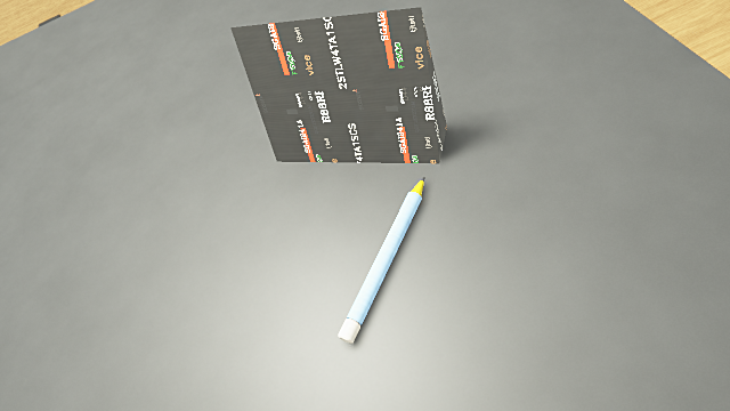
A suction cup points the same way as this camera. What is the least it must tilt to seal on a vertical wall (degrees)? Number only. 52
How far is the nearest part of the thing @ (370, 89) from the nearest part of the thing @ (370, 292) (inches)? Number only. 0.7
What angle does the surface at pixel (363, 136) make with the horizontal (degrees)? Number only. 71
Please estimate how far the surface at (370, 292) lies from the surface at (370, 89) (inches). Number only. 5.4
